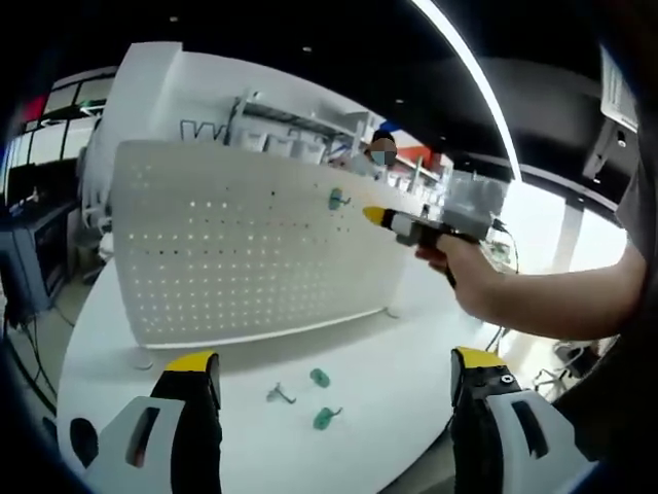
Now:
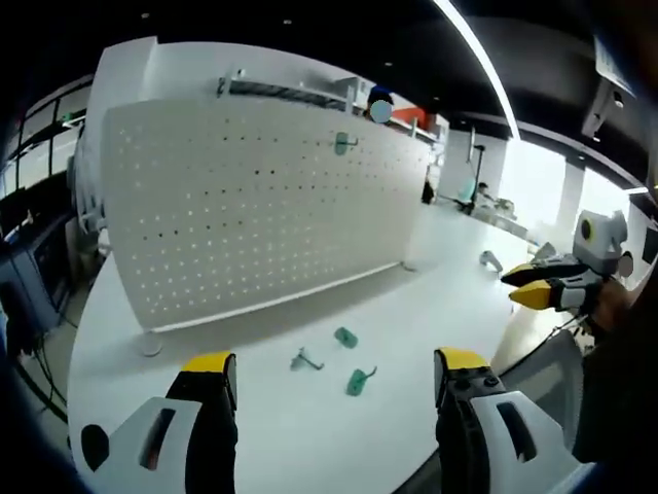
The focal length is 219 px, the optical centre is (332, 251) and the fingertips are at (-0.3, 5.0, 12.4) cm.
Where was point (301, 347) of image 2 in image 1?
[278, 382]
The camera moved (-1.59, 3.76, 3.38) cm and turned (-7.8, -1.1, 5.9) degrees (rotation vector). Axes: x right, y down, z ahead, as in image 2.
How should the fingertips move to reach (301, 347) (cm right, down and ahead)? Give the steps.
Same point in image 1: (278, 382)
Lens distortion: too large to triangulate
Depth by eye ≈ 32.4 cm
Right of the camera ≈ -5.0 cm
Down from the camera ≈ 15.5 cm
From the fingertips = (right, down, depth) − fingertips = (-5.0, 15.5, 32.4) − (-0.3, 5.0, 12.4) = (-4.7, 10.5, 20.0) cm
Is that point where the fingertips would close? no
